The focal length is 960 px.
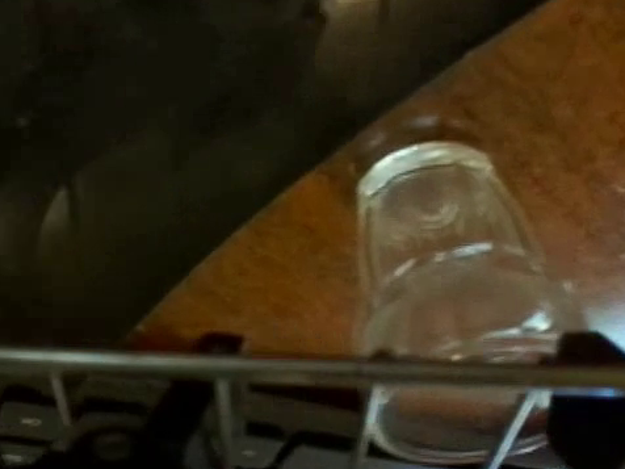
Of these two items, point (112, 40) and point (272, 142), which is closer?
point (112, 40)

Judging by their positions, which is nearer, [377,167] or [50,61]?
[50,61]

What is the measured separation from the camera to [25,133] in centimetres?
18.1

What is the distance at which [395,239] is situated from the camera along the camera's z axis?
0.722ft

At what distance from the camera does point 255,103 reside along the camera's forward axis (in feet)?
0.613

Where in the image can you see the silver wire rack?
[289, 369]

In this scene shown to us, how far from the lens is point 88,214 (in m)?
0.200

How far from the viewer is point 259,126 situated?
0.627ft

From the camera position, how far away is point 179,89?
0.181m

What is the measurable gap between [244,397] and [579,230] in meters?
0.111

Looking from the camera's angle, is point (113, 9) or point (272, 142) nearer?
point (113, 9)

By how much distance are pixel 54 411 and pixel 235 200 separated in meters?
0.113

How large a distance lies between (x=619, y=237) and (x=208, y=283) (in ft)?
0.376

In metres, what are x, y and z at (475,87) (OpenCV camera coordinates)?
(0.036, -0.033, 0.222)

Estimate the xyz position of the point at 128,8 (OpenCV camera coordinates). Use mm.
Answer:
(-32, -39, 166)

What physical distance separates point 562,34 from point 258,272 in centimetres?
10.1

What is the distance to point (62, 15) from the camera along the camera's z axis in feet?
0.539

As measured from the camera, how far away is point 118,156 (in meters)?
0.190
